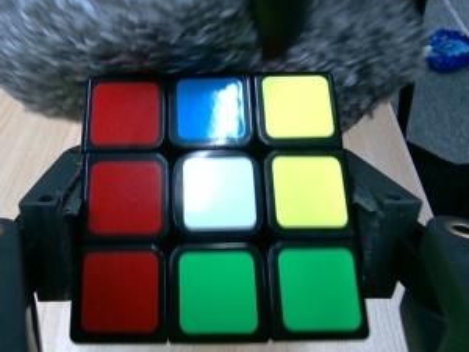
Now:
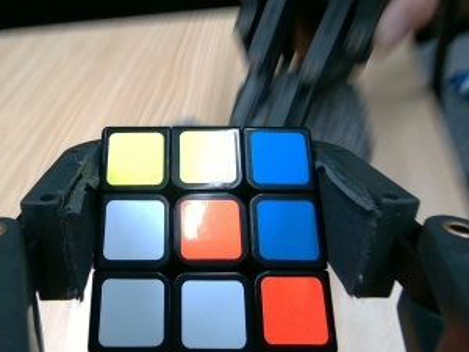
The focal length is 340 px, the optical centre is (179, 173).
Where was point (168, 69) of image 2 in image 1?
hidden
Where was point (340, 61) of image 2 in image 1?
moved
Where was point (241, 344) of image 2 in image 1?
moved
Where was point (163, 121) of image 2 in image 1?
hidden
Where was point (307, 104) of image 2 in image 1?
hidden
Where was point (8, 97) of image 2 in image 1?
out of view
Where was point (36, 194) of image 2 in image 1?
on the gripper
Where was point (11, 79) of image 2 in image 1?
out of view
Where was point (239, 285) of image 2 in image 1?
moved
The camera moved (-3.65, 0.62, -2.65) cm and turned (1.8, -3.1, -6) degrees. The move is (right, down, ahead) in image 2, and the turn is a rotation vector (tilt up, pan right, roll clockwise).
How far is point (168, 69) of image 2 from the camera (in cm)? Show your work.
In image 1: hidden, so can't triangulate
Depth ≈ 39.9 cm
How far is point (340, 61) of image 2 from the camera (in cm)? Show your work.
In image 1: it moved, so can't triangulate
Depth ≈ 15.6 cm
